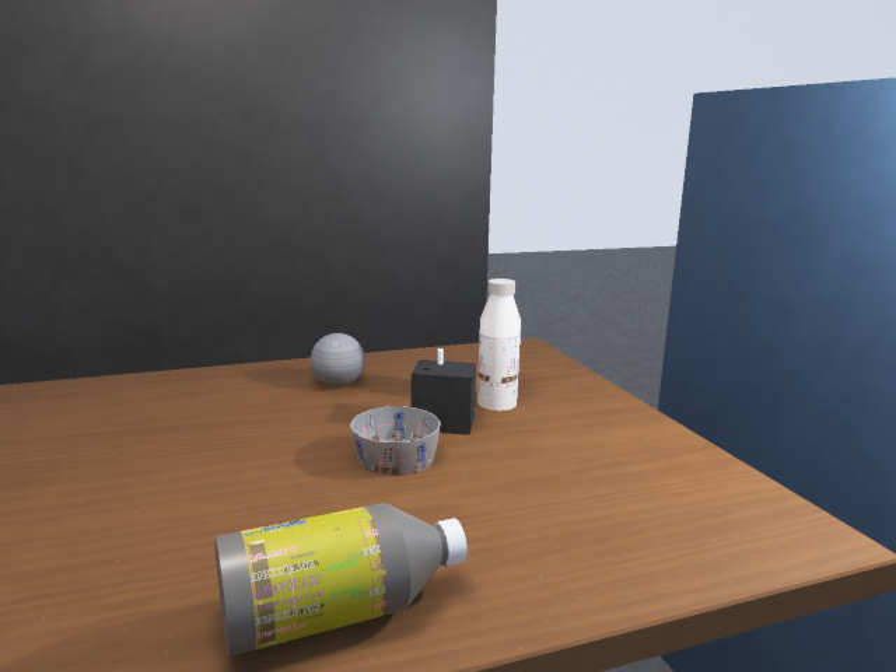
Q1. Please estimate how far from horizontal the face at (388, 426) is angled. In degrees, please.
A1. 80

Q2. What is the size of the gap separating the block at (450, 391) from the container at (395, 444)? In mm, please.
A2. 23

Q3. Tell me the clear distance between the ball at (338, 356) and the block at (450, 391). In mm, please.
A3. 104

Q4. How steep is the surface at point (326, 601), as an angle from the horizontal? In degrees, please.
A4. 83

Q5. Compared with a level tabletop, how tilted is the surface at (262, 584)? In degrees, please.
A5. 53

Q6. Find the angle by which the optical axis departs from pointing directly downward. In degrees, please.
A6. 74

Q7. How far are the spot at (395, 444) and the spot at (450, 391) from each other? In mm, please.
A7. 115

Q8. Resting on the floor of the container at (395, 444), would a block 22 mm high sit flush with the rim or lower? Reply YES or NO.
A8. YES

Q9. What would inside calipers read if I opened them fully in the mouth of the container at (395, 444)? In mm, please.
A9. 84

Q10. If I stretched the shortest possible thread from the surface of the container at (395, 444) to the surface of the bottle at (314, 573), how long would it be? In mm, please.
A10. 137

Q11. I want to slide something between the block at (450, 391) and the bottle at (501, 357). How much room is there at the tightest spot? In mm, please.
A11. 31

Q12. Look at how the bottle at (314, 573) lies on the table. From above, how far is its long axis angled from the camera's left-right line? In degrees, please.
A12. 23

